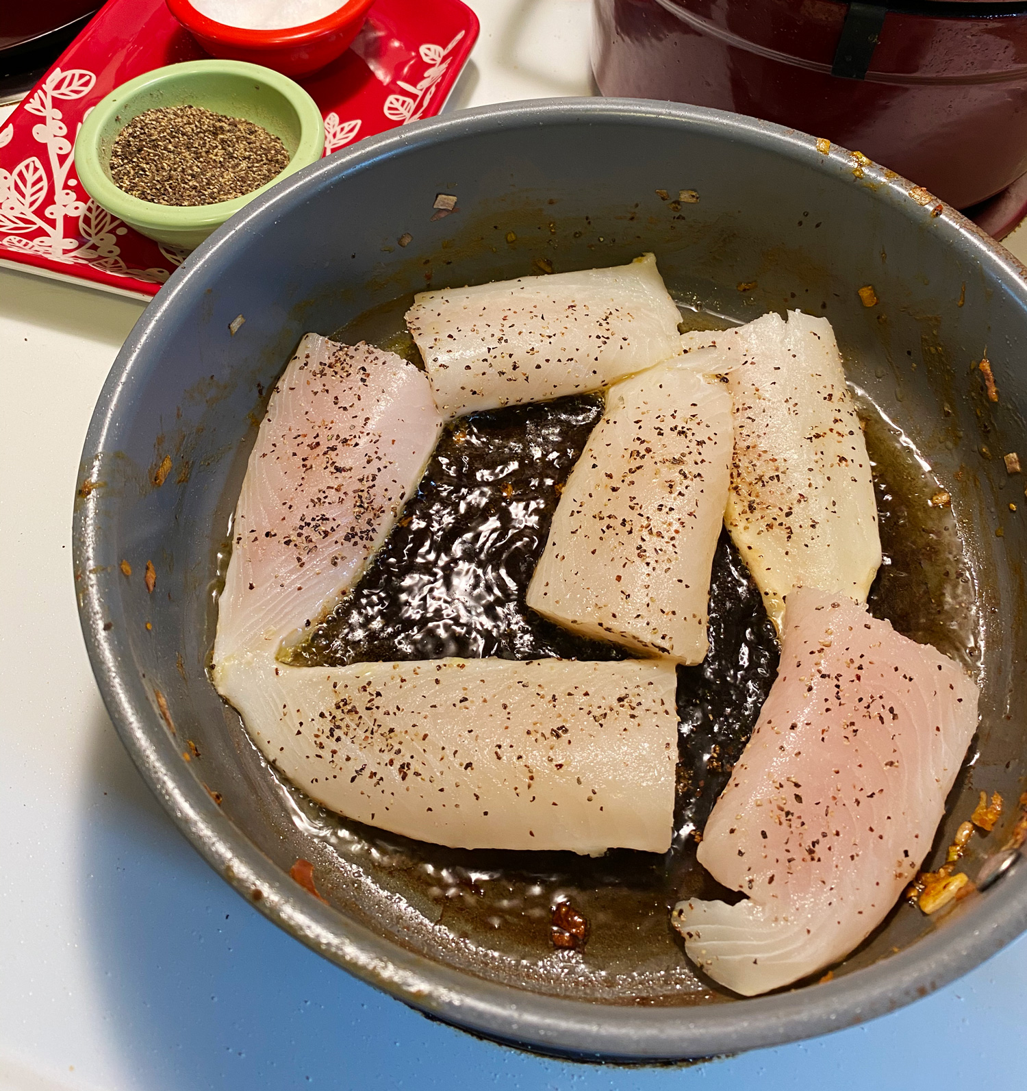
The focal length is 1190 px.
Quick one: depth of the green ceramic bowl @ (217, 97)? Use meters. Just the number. 0.428
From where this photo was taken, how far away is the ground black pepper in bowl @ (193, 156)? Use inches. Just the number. 16.1
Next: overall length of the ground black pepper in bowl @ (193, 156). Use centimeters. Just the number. 6.1
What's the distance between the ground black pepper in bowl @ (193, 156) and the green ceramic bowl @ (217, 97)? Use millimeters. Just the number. 33
